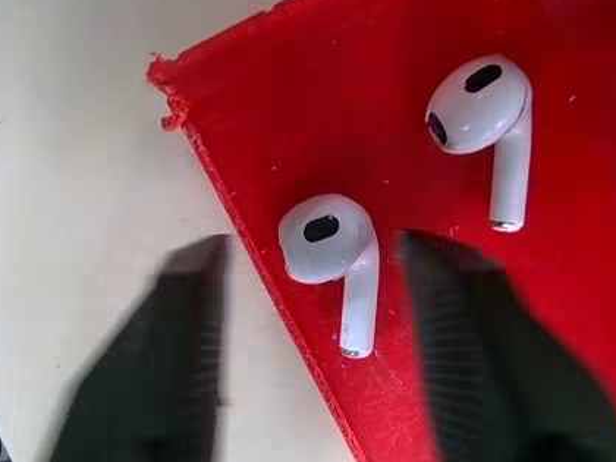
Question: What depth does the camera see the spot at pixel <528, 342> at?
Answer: 6.9 centimetres

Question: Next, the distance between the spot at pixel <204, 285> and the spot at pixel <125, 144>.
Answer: 5.9 centimetres

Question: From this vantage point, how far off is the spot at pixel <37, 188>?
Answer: 12.6 centimetres

